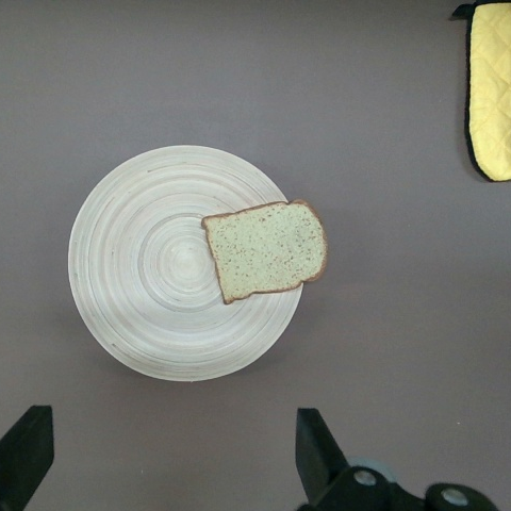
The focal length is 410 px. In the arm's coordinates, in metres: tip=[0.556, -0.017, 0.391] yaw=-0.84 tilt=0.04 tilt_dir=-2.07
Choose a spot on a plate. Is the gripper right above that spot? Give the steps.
Plate: pixel (143, 279)
Spot straight below the gripper: (191, 271)
Gap right in the image ≈ -0.064 m
Gap up in the image ≈ -0.008 m
Image right, in the arm's axes = (cos(yaw), sin(yaw)) = (cos(-0.84), sin(-0.84)) = (0.667, -0.745)
Image up, in the arm's axes = (-sin(yaw), cos(yaw)) = (0.745, 0.667)
Move = gap right × image right + gap up × image up = -0.064 × (0.667, -0.745) + (-0.008) × (0.745, 0.667) = (-0.049, 0.042) m
Target = tip + move = (0.556, -0.017) + (-0.049, 0.042) = (0.507, 0.025) m
Length of the move = √((-0.049)² + 0.042²) = 0.065 m
Lined up (within 0.02 m)? 0.065 ≥ 0.02, so no
